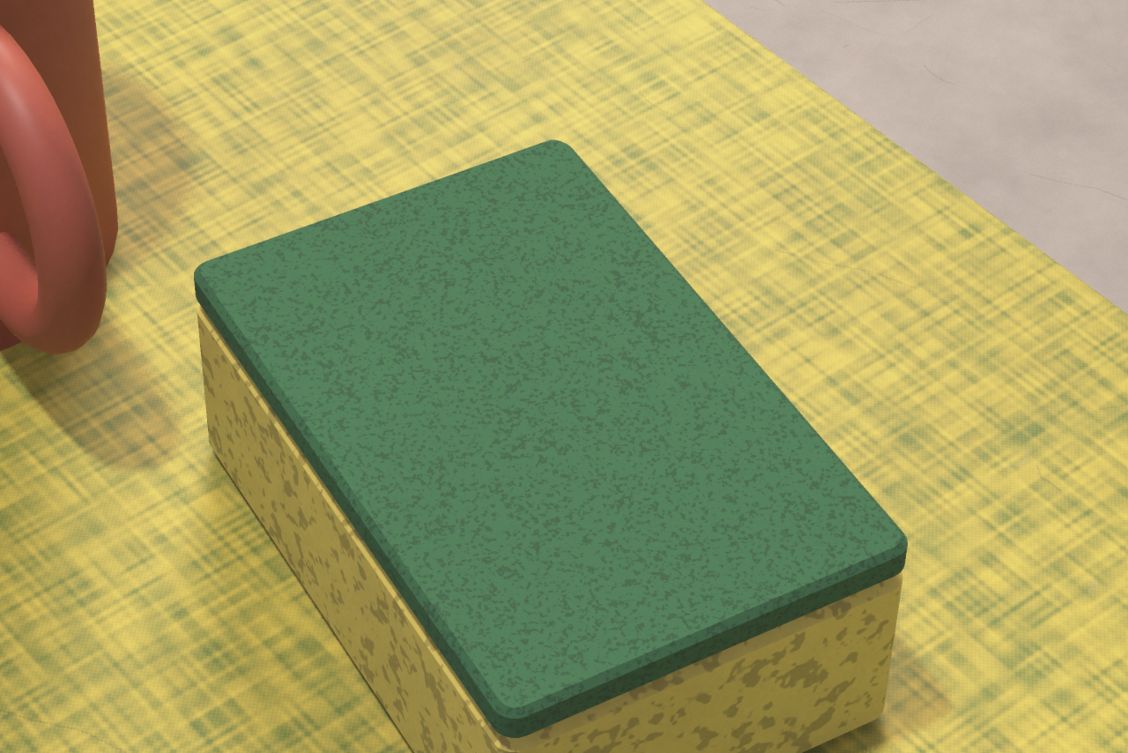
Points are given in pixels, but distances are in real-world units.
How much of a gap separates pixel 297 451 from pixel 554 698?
63 millimetres

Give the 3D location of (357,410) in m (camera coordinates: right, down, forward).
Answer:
(-0.029, 0.005, 0.429)

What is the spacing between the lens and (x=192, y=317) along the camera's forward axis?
19.58 inches

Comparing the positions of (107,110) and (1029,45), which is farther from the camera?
(1029,45)

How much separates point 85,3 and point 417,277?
0.07 m

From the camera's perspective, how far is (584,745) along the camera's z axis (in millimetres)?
403

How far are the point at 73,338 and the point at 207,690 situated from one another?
5.6cm

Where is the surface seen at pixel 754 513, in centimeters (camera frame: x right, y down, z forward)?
(2.6, 1.9, 41.6)

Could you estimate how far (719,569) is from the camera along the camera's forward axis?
16.11 inches

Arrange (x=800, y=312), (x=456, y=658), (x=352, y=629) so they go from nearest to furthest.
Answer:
(x=456, y=658) → (x=352, y=629) → (x=800, y=312)

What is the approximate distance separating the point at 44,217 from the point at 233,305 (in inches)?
1.21

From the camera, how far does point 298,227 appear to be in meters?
0.51

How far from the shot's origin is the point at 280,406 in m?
0.43

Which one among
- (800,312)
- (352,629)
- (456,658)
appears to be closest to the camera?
(456,658)

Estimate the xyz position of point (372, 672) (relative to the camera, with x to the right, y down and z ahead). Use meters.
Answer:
(-0.028, 0.043, 0.437)

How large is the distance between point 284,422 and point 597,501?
0.05m

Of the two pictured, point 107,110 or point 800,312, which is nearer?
point 800,312

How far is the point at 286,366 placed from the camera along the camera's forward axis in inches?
17.13

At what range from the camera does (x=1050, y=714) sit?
0.44 metres

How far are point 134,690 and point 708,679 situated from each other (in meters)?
0.09

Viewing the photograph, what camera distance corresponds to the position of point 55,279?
43.8 centimetres

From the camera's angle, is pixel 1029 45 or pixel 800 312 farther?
pixel 1029 45

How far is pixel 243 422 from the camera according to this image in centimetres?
45.2
